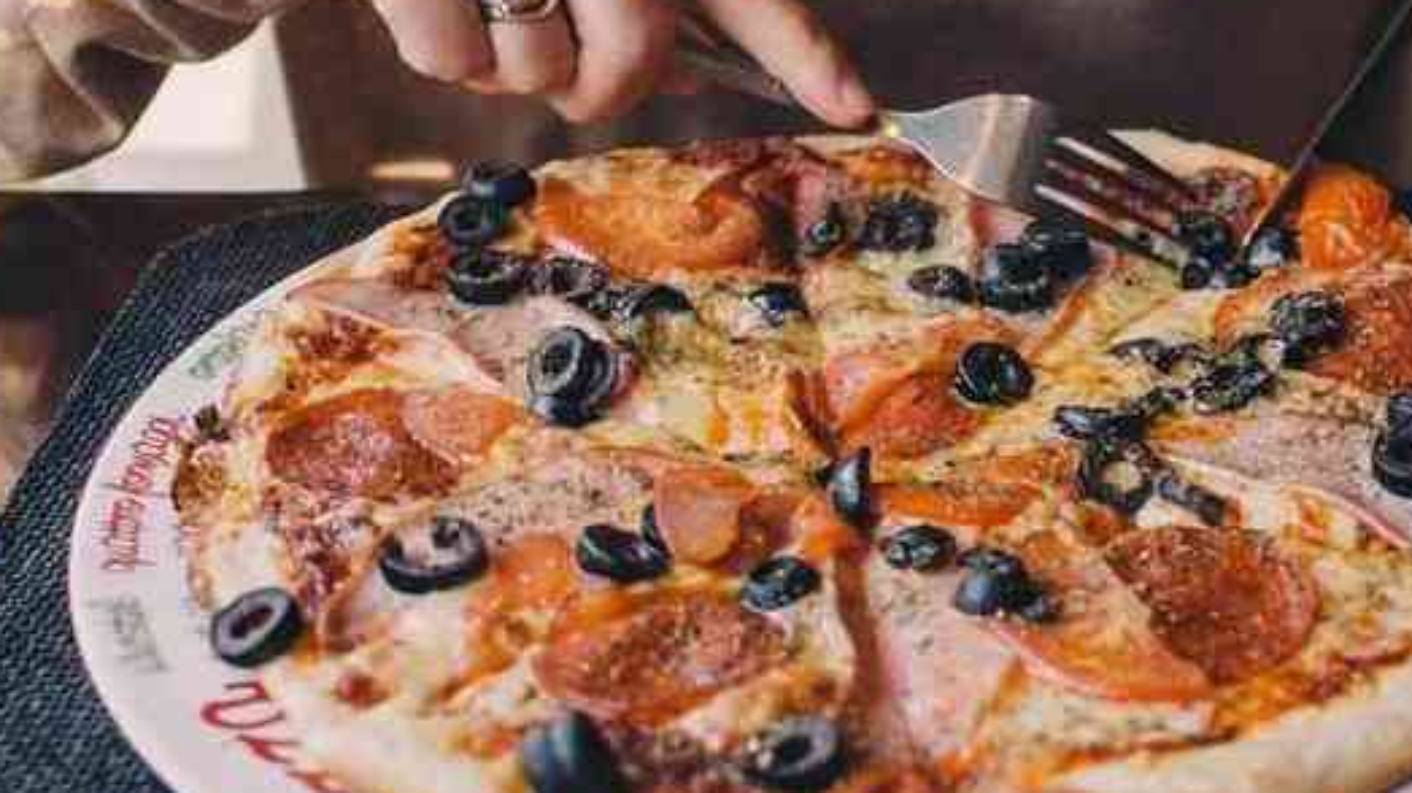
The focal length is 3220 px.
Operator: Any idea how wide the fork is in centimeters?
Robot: 2.6 cm
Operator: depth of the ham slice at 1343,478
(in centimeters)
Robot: 72.0 cm
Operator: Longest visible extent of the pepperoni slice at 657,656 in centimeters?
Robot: 5.1 cm
